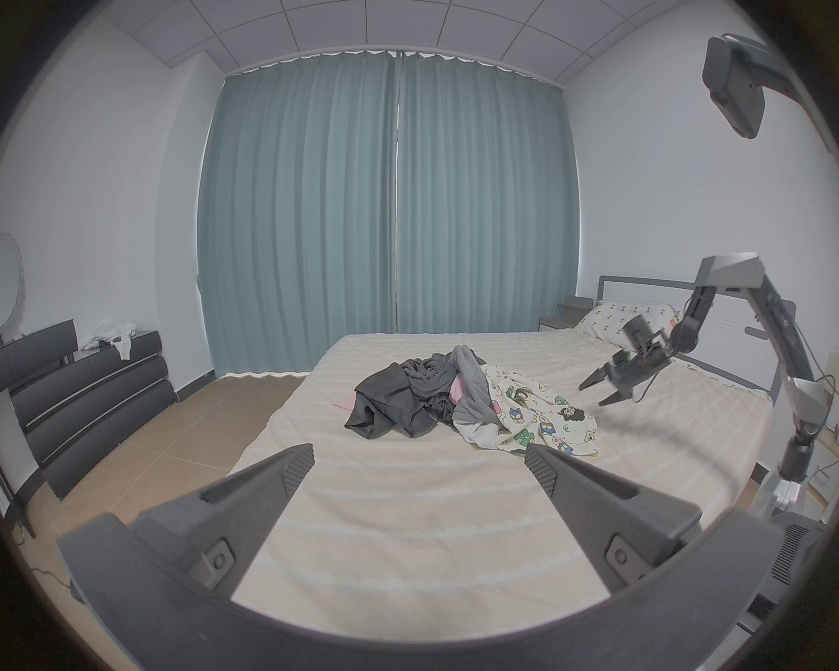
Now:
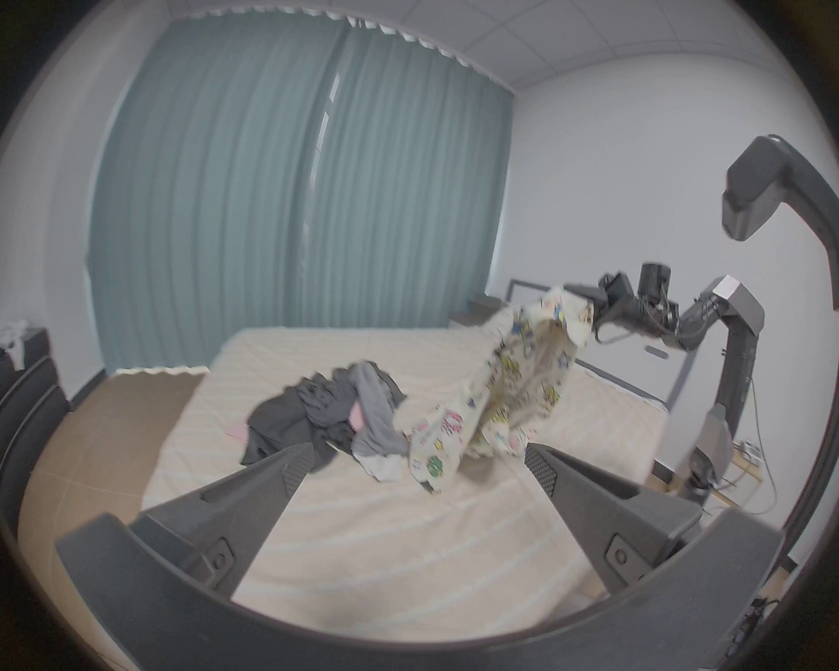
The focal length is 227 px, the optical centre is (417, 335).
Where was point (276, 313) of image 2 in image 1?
[374, 322]
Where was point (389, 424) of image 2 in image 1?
[489, 395]
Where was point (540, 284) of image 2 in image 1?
[632, 276]
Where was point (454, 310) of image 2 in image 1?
[544, 313]
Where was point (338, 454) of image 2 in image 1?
[437, 423]
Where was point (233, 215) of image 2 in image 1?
[331, 238]
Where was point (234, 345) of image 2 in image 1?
[338, 345]
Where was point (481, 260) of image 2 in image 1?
[567, 260]
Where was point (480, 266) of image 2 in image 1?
[567, 267]
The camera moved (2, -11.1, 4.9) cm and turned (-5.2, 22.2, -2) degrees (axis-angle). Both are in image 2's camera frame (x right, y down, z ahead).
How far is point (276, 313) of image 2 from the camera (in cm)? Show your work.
Match in image 1: (374, 322)
Lens distortion: too large to triangulate
Depth by eye ≈ 134.8 cm
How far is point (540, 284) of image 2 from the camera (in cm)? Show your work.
Match in image 1: (632, 276)
Lens distortion: too large to triangulate
Depth by eye ≈ 163.4 cm
